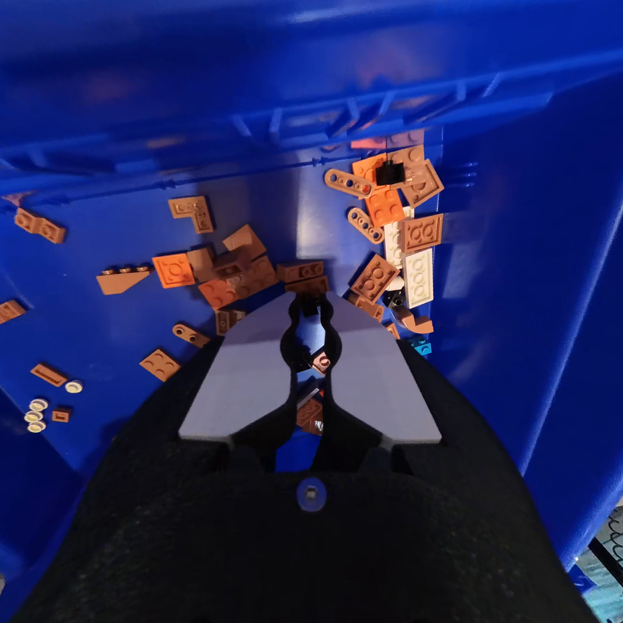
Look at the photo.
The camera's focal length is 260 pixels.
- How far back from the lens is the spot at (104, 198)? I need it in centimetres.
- It's about 11.8 centimetres away.
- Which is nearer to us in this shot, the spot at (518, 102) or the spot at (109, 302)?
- The spot at (518, 102) is closer.
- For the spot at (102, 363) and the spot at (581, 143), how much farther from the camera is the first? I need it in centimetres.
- 8.2 centimetres behind.
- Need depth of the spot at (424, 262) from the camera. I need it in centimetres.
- I'd estimate 14.3 centimetres.
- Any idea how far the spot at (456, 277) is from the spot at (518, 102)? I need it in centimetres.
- That's roughly 7.6 centimetres.
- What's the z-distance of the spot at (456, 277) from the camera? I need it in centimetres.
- 13.5 centimetres, roughly.
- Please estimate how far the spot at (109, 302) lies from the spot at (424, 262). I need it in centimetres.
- Close to 17.0 centimetres.
